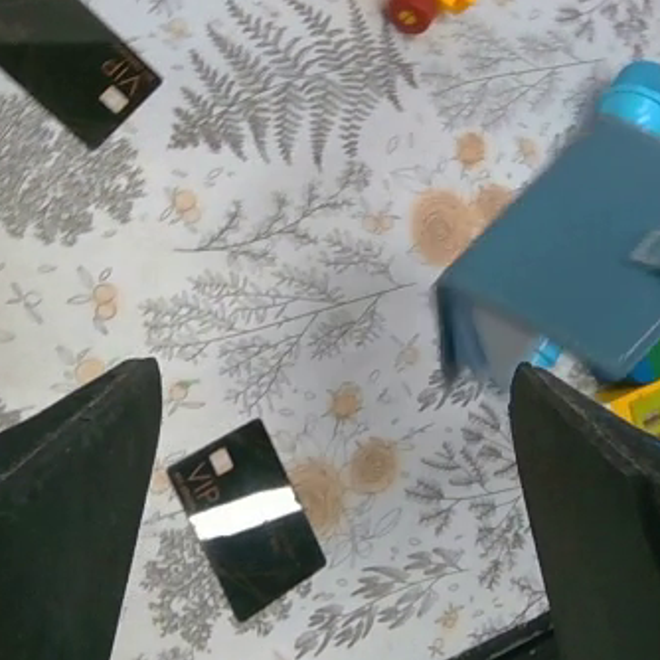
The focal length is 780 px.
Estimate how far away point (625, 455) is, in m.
0.097
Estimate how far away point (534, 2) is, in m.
0.509
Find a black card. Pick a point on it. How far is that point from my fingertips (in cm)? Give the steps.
Where the fingertips would meet: pixel (333, 383), depth ≈ 14.9 cm
Black card: pixel (22, 20), depth ≈ 35.8 cm
Forward = object depth - fingertip depth = 35.8 - 14.9 = 20.9 cm
Right of the fingertips ≈ -14.8 cm
Down from the fingertips ≈ -14.3 cm
Straight-line distance = √(forward² + right² + down²) = √(20.9² + (-14.8)² + (-14.3)²) = 29.3 cm
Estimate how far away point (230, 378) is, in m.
0.386
